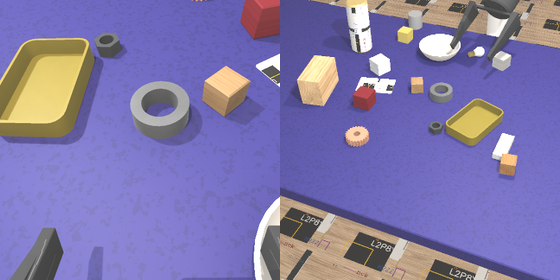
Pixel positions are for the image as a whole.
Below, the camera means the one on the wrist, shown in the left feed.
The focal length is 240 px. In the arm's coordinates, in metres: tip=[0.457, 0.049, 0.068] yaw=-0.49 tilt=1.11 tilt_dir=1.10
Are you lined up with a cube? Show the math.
Cube: at (266, 16)
Spot straight below the gripper: (165, 254)
Gap right in the image ≈ 0.114 m
Gap up in the image ≈ 0.222 m
Image right, in the arm's axes = (cos(yaw), sin(yaw)) = (cos(-0.49), sin(-0.49)) = (0.882, -0.471)
Image up, in the arm's axes = (-sin(yaw), cos(yaw)) = (0.471, 0.882)
Move = gap right × image right + gap up × image up = 0.114 × (0.882, -0.471) + 0.222 × (0.471, 0.882) = (0.205, 0.142) m
Goal = tip + move = (0.457, 0.049) + (0.205, 0.142) = (0.662, 0.191) m
Distance to move = √(0.205² + 0.142²) = 0.249 m
Lined up (within 0.02 m)? 0.249 ≥ 0.02, so no
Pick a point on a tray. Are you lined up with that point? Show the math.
Tray: at (41, 88)
Spot straight below the gripper: (165, 254)
Gap right in the image ≈ -0.124 m
Gap up in the image ≈ 0.158 m
Image right, in the arm's axes = (cos(yaw), sin(yaw)) = (cos(-0.49), sin(-0.49)) = (0.882, -0.471)
Image up, in the arm's axes = (-sin(yaw), cos(yaw)) = (0.471, 0.882)
Move = gap right × image right + gap up × image up = -0.124 × (0.882, -0.471) + 0.158 × (0.471, 0.882) = (-0.035, 0.198) m
Goal = tip + move = (0.457, 0.049) + (-0.035, 0.198) = (0.422, 0.247) m
Distance to move = √((-0.035)² + 0.198²) = 0.201 m
Lined up (within 0.02 m)? 0.201 ≥ 0.02, so no
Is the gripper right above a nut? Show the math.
Nut: at (109, 48)
Spot straight below the gripper: (165, 254)
Gap right in the image ≈ -0.054 m
Gap up in the image ≈ 0.206 m
Image right, in the arm's axes = (cos(yaw), sin(yaw)) = (cos(-0.49), sin(-0.49)) = (0.882, -0.471)
Image up, in the arm's axes = (-sin(yaw), cos(yaw)) = (0.471, 0.882)
Move = gap right × image right + gap up × image up = -0.054 × (0.882, -0.471) + 0.206 × (0.471, 0.882) = (0.049, 0.207) m
Goal = tip + move = (0.457, 0.049) + (0.049, 0.207) = (0.506, 0.256) m
Distance to move = √(0.049² + 0.207²) = 0.213 m
Lined up (within 0.02 m)? 0.213 ≥ 0.02, so no
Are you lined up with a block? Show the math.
Block: at (225, 90)
Spot straight below the gripper: (165, 254)
Gap right in the image ≈ 0.054 m
Gap up in the image ≈ 0.118 m
Image right, in the arm's axes = (cos(yaw), sin(yaw)) = (cos(-0.49), sin(-0.49)) = (0.882, -0.471)
Image up, in the arm's axes = (-sin(yaw), cos(yaw)) = (0.471, 0.882)
Move = gap right × image right + gap up × image up = 0.054 × (0.882, -0.471) + 0.118 × (0.471, 0.882) = (0.103, 0.079) m
Goal = tip + move = (0.457, 0.049) + (0.103, 0.079) = (0.560, 0.128) m
Distance to move = √(0.103² + 0.079²) = 0.130 m
Lined up (within 0.02 m)? 0.130 ≥ 0.02, so no
